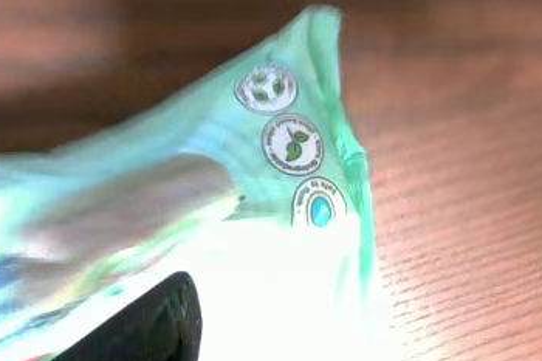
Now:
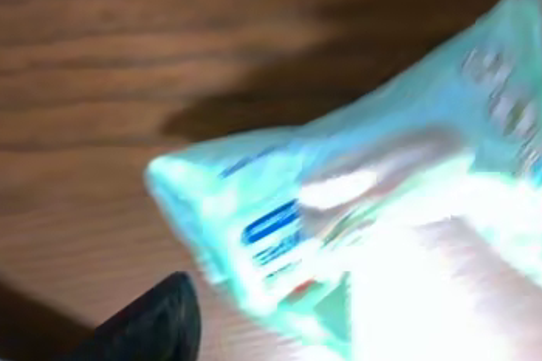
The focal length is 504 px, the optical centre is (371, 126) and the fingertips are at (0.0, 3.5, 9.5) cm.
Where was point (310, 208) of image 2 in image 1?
[34, 263]
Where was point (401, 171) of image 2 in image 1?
[153, 215]
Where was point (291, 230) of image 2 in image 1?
[6, 295]
